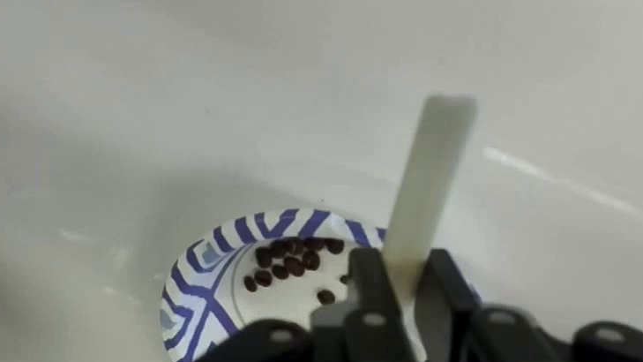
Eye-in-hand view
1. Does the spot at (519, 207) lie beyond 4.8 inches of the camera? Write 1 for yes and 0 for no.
1
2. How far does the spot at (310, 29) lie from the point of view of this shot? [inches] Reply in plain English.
Somewhere near 9.7 inches.
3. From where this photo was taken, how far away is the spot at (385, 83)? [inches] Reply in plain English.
The depth is 9.9 inches.
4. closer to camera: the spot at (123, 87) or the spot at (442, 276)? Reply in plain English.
I'd say the spot at (442, 276).
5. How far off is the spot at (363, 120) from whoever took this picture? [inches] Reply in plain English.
10.3 inches from the camera.
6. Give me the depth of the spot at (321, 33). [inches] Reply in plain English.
It's roughly 9.7 inches from the lens.
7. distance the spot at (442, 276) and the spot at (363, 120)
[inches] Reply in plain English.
Straight line: 4.7 inches.
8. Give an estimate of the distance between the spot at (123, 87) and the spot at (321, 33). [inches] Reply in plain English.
About 3.5 inches apart.
